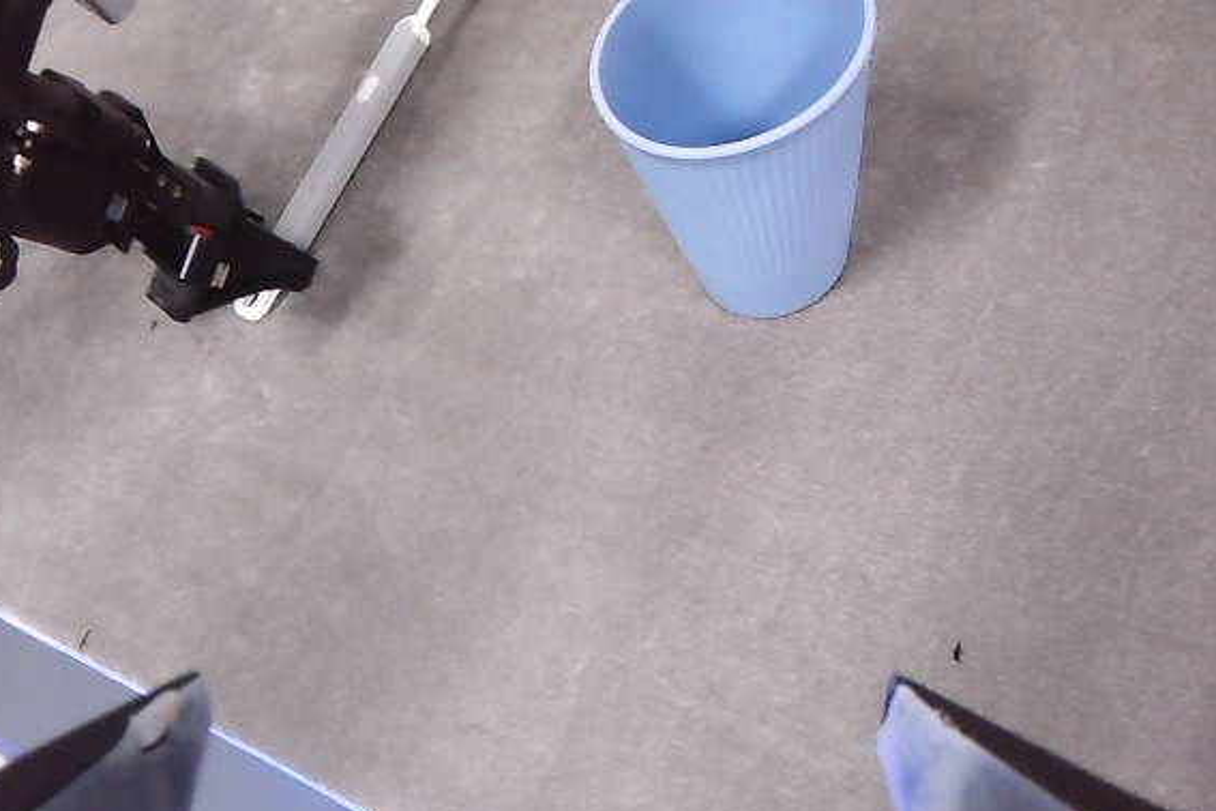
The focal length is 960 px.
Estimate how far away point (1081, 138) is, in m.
0.349
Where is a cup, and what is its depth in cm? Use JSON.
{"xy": [732, 101], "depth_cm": 34.1}
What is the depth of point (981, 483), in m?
0.318
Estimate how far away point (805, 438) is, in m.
0.344
